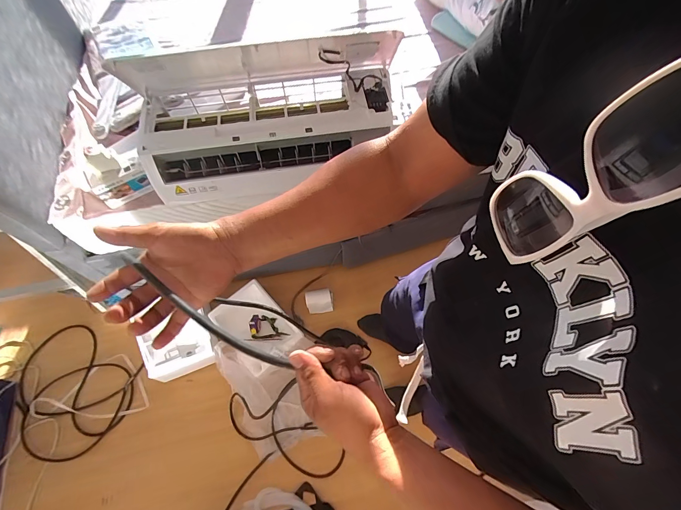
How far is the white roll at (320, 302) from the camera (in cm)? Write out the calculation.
Edges: (305, 300), (333, 300)
Physical size ≈ 12.0 cm
Size in pixels = 333 − 305 = 28 px
Focal length ≈ 330 px
Depth = focal length × physical size / size in pixels = 330 × 12.0 / 28 = 141.4 cm
